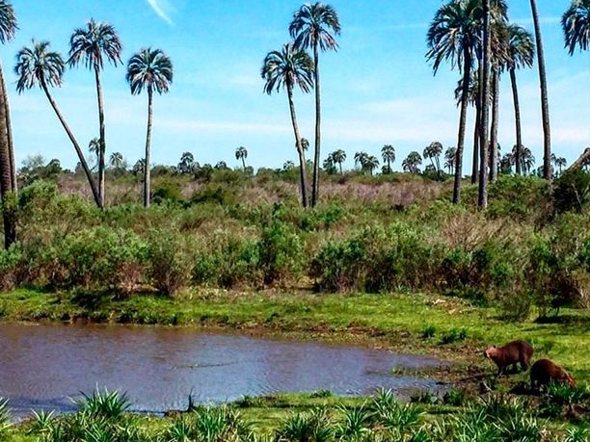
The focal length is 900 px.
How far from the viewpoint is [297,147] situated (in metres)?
64.0

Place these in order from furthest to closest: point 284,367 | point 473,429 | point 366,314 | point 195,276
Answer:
1. point 195,276
2. point 366,314
3. point 284,367
4. point 473,429

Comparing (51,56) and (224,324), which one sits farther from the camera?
(51,56)

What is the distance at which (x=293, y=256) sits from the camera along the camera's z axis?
27.7m

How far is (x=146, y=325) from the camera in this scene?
951 inches

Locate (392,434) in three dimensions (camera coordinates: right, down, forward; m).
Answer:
(1.12, 2.40, 10.34)

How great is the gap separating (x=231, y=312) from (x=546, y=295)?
27.1ft

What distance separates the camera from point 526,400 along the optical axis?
13006 mm

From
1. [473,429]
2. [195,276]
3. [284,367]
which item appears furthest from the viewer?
[195,276]

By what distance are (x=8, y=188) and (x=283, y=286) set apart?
12.9 metres

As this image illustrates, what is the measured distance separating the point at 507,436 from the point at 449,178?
6575cm

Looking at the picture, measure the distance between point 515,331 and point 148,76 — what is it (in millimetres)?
52985

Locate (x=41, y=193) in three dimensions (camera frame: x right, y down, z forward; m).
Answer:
(-9.20, -1.07, 33.26)

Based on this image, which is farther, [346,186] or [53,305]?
[346,186]

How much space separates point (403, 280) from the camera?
26.1 m

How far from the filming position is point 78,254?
92.6 ft

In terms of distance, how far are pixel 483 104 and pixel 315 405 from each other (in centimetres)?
3196

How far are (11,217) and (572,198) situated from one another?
76.3ft

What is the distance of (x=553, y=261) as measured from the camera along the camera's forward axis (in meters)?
23.0

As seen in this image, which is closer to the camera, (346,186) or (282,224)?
(282,224)

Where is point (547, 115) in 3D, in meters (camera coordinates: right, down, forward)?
(13.91, -5.85, 48.53)

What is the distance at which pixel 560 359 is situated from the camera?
1689cm

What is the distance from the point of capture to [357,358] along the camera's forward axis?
62.4 ft
